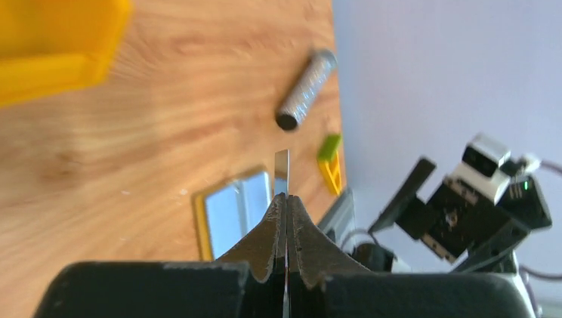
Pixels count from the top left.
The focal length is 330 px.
[INFO] range to the surface at (x=409, y=180) (inches): 16.1
[INFO] the surface at (x=522, y=162) z distance from camera (inches): 14.3
[INFO] viewer distance to the surface at (x=415, y=215) (inches): 16.6
[INFO] the surface at (x=267, y=77) depth (from camera) (inches): 20.0
[INFO] point-to-point distance the surface at (x=48, y=279)–the surface at (x=54, y=205) (inches): 2.0
[INFO] direct distance the surface at (x=267, y=77)–the surface at (x=409, y=180) (inches): 10.2
[INFO] distance from camera to the surface at (x=44, y=284) (inches): 9.0
